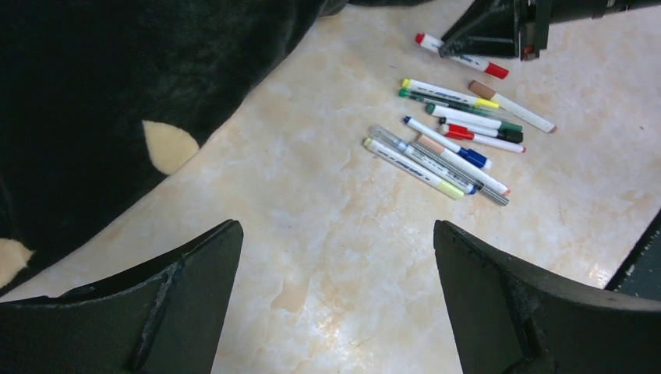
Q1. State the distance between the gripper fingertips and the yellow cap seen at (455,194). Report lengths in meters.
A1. about 0.255 meters

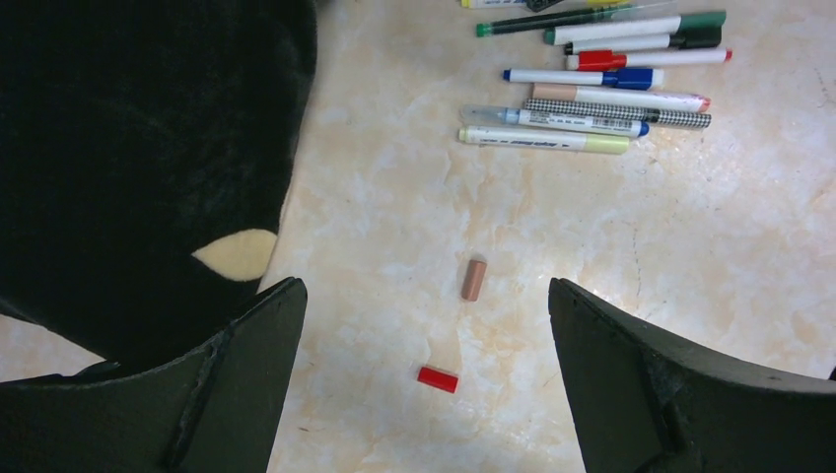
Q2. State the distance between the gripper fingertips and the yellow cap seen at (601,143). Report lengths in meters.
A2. about 0.220 meters

